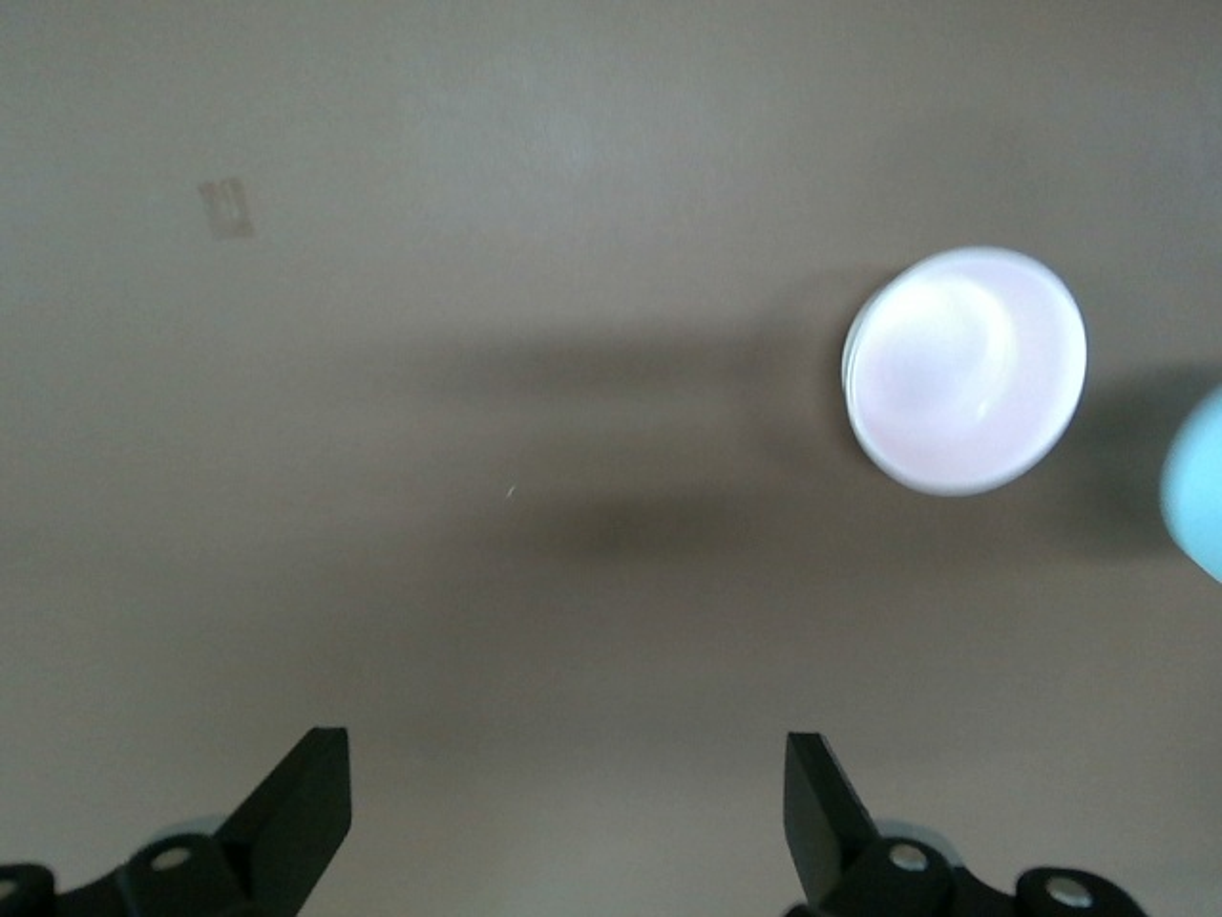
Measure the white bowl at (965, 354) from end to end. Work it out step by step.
Physical span ≈ 12.8 cm
Opposite edges: (964, 249), (964, 493)
Span in pixels = 493 − 249 = 244 px
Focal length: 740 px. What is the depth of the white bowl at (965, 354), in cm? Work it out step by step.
Depth = focal length × physical span / span in pixels = 740 × 12.8 / 244 = 38.8 cm
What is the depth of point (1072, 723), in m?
0.492
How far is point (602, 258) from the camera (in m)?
0.394
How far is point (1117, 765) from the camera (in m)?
0.503
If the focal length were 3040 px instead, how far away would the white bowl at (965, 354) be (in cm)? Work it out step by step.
Depth = focal length × physical span / span in pixels = 3040 × 12.8 / 244 = 159.5 cm
